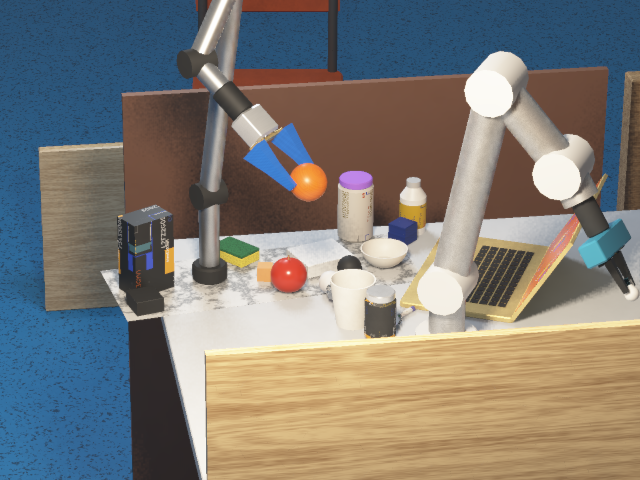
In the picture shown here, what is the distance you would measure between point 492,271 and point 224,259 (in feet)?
1.823

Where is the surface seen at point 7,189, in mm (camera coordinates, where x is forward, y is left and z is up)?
(7776, 963, 156)

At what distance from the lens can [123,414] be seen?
651.6 centimetres

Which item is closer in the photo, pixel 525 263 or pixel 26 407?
pixel 525 263

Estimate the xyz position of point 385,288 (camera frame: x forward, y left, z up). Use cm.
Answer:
(491.0, -12.7, -9.4)

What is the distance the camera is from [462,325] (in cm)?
486.9

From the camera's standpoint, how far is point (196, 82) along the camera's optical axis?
7355mm

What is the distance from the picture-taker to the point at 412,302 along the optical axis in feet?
16.571

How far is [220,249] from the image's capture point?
17.175ft

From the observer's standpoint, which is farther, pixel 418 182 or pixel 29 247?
pixel 29 247

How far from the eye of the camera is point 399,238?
17.414 feet

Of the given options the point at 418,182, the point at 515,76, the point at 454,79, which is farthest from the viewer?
the point at 454,79

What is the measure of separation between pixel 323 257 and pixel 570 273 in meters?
0.510

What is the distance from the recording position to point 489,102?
460.7cm

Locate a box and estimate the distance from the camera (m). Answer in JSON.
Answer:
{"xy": [319, 256], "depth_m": 5.200}

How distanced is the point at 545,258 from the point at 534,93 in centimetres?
67.0

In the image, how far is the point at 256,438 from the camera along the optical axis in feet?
13.915

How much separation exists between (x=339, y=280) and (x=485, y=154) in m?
0.477
